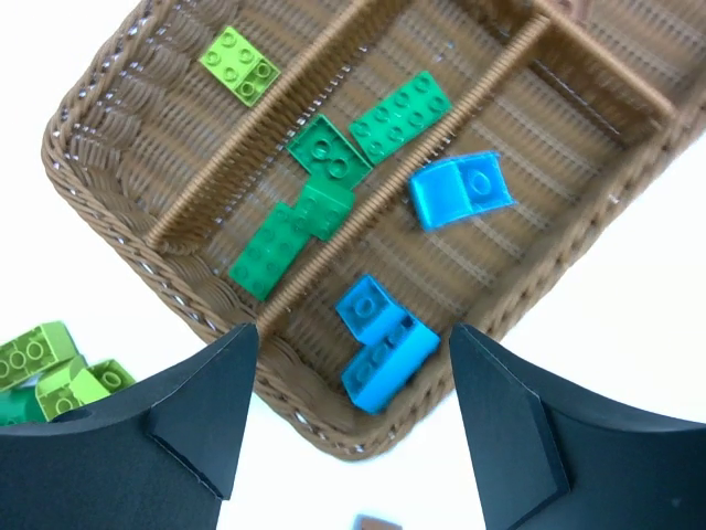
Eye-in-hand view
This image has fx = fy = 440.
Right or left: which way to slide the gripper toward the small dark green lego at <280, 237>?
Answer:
In this image, the small dark green lego at <280, 237> sits on the gripper's left.
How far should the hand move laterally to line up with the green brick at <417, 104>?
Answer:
For the fingers to line up with the green brick at <417, 104>, the hand should shift 41 mm right.
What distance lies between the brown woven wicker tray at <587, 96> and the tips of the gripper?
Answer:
Distance from the claw tips to the brown woven wicker tray at <587, 96> is estimated at 224 mm.
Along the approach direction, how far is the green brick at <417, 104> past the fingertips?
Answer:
Along where the gripper points, the separation between its tips and the green brick at <417, 104> is 185 mm.
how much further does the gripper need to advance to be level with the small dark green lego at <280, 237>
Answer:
Along the gripper's pointing direction, the small dark green lego at <280, 237> lies ahead of the fingertips by 130 mm.
